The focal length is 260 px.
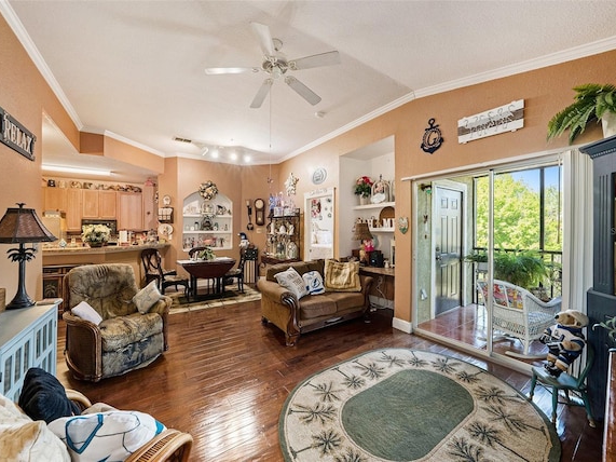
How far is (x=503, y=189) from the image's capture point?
2.82 m

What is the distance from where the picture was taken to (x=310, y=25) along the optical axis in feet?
6.72

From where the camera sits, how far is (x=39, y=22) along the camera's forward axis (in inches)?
77.9

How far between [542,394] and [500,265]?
3.87ft

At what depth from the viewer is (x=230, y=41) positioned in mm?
2235

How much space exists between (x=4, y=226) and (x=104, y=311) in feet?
4.44

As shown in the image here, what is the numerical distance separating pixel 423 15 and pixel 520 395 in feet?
9.85

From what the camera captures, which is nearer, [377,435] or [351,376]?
[377,435]

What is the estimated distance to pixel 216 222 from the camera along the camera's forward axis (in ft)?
20.7

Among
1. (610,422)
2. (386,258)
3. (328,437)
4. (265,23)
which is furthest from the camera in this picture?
(386,258)

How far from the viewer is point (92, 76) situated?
2.70 meters

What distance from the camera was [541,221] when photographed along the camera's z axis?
8.77 feet

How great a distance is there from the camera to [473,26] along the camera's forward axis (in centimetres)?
205

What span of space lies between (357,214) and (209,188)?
3.39 m

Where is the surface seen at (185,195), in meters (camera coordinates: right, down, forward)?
(-2.67, -0.76, 5.68)

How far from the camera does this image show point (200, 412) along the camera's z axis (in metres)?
1.93

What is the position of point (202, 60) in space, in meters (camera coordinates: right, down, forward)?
(-1.00, -1.60, 2.48)

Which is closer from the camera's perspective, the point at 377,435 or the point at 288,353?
the point at 377,435

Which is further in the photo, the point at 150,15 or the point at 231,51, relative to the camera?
the point at 231,51

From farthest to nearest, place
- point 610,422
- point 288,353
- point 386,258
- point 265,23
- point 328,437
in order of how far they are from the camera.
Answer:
point 386,258 → point 288,353 → point 265,23 → point 328,437 → point 610,422

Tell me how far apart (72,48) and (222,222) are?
437cm

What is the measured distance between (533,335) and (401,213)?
1.80 m

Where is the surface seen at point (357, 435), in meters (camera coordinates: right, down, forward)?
(0.32, 1.33, 1.72)
